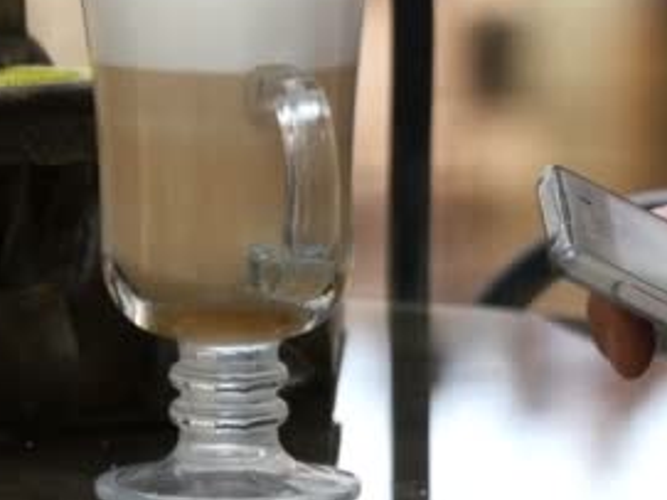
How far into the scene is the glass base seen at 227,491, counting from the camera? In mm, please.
roughly 1089 millimetres
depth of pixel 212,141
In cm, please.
roughly 108 centimetres
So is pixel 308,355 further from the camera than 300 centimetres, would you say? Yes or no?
no
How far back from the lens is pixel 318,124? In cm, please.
roughly 107 centimetres
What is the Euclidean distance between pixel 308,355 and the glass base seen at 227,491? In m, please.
roughly 0.17 metres
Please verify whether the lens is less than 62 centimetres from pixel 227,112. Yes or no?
no
